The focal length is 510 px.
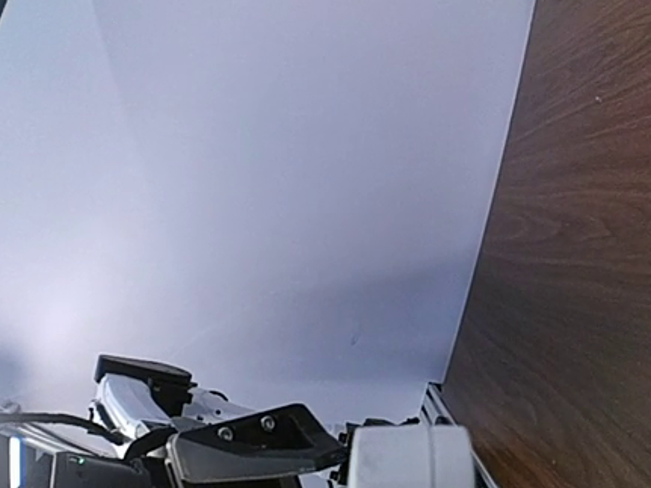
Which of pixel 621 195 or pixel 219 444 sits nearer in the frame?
pixel 219 444

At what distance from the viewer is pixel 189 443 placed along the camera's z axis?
194 mm

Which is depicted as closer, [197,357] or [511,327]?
[511,327]

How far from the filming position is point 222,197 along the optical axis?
79.8cm

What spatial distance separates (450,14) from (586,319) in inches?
23.40

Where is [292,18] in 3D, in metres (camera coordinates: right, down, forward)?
(-0.061, -0.364, 0.782)

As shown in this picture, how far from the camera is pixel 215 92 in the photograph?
2.588 ft

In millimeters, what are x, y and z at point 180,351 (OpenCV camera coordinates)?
(-241, 175, 813)

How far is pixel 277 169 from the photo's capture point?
0.795m

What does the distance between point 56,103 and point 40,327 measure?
1.265ft

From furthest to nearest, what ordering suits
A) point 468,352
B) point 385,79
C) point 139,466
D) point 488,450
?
1. point 385,79
2. point 468,352
3. point 488,450
4. point 139,466

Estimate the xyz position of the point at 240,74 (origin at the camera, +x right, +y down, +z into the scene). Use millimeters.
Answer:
(-140, -268, 787)

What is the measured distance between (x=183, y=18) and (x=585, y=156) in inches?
26.02

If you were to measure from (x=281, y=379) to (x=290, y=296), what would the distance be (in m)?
0.139

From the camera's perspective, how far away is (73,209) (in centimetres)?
80.0

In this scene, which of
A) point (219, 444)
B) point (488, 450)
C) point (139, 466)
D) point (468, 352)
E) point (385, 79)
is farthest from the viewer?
point (385, 79)

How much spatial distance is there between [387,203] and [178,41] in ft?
1.433

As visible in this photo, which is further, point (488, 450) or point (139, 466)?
point (488, 450)

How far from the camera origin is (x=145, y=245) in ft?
2.634

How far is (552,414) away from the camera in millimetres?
407

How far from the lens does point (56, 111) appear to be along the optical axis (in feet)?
2.594

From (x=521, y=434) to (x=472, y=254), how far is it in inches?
15.31

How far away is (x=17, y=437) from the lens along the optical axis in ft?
2.627
